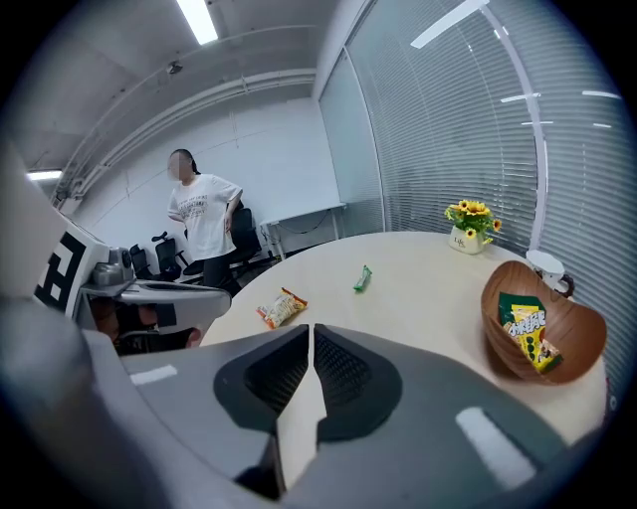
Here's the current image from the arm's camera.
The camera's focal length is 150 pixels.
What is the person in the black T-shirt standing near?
The person is wearing a white T-shirt, not a black one, and is standing near a dark office chair.
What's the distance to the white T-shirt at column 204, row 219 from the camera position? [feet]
3.5 feet
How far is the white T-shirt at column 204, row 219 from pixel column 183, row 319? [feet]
4.3 feet
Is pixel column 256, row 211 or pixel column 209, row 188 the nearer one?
pixel column 209, row 188
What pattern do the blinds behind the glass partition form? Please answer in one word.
Stripes
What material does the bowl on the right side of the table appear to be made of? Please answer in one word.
Wood
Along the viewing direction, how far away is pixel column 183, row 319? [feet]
0.3 feet
